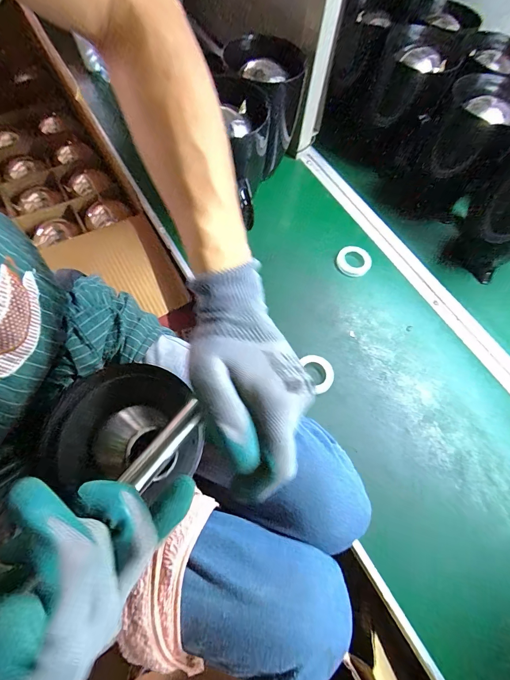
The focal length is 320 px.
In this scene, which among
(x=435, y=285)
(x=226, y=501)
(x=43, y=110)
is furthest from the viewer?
(x=43, y=110)

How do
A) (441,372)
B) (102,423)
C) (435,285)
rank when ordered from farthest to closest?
(435,285)
(441,372)
(102,423)

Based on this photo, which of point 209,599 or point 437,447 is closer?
point 209,599

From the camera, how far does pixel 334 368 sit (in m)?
0.494

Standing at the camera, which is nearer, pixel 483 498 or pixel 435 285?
pixel 483 498

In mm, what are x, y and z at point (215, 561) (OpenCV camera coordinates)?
(-33, 186, 270)

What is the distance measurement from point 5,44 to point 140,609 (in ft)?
3.621

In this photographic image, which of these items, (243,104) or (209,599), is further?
(243,104)

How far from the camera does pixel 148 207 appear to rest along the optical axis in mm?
616

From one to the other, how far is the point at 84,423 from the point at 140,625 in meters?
0.162

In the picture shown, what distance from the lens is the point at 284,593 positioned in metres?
0.257

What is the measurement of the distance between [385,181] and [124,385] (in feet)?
2.330

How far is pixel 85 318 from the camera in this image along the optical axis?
0.375 m

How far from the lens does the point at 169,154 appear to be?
22.8cm

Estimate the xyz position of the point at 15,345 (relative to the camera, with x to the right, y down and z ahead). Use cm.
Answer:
(-17.5, 0.4, 23.4)

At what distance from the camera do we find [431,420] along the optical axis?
1.555 feet

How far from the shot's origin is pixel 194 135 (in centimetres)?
21.8

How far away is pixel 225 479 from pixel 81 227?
0.594 m

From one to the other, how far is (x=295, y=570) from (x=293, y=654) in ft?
0.171

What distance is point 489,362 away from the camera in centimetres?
52.8

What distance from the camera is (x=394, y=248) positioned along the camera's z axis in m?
0.605

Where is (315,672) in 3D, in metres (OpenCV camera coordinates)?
(0.046, 0.256, 0.247)

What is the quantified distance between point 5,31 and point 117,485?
3.380 feet
